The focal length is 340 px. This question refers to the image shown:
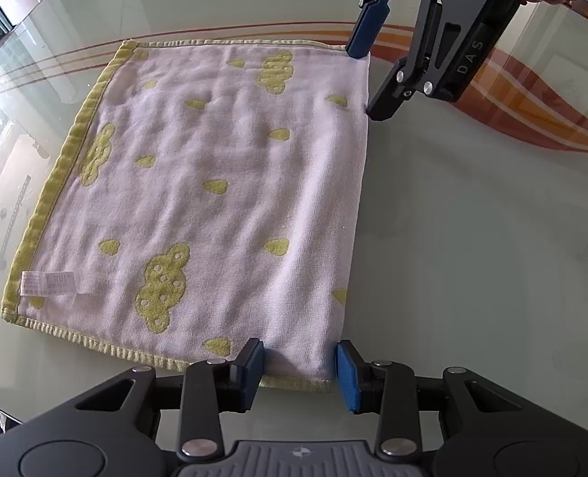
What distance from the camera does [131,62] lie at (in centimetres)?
22.8

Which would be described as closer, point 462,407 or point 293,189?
point 462,407

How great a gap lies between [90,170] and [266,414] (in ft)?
0.608

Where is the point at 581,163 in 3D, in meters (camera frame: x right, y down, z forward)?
(0.268, -0.076, 0.220)

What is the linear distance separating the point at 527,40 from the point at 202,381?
491 millimetres

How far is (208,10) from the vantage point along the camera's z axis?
0.298 m

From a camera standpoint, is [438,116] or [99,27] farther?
[99,27]

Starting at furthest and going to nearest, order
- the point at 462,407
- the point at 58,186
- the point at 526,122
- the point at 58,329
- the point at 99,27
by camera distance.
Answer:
the point at 99,27, the point at 526,122, the point at 58,186, the point at 58,329, the point at 462,407

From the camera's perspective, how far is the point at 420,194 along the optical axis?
8.01 inches

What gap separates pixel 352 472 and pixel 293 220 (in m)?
0.133

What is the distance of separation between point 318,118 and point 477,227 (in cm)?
12.3

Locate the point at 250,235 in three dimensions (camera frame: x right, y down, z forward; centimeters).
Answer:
(-2.2, -0.2, 16.8)

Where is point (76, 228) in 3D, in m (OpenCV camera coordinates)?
(-0.132, -0.008, 0.172)

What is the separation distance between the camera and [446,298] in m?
0.178

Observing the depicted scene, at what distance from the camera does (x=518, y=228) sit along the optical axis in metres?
0.194

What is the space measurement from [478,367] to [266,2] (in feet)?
1.279

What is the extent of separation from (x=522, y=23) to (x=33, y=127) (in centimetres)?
61.8

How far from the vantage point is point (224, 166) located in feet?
0.605

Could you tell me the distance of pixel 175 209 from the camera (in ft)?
0.571

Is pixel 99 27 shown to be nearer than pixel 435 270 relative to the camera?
No

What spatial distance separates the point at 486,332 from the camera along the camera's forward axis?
0.555ft

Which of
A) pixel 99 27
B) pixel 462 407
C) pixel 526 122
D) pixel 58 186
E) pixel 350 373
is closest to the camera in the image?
pixel 462 407

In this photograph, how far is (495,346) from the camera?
0.543ft
